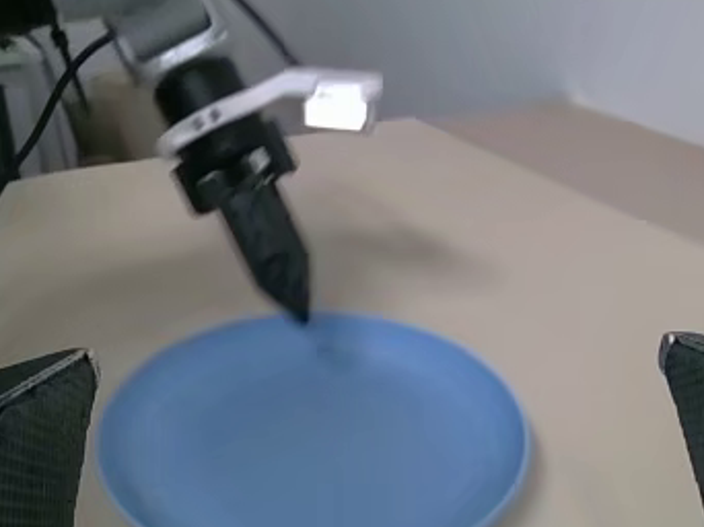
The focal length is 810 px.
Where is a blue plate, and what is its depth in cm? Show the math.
Pixel: (338, 453)
Edges: (101, 472), (530, 437)
Size in the image = √((530 − 101)² + (472 − 437)²) = 430 px
Actual size ≈ 18.1 cm
Depth = focal length × actual size ÷ size in the image = 810 × 18.1 ÷ 430 = 34.1 cm
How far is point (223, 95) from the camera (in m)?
0.412
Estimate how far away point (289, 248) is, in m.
0.407
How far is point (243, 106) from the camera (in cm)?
40.9
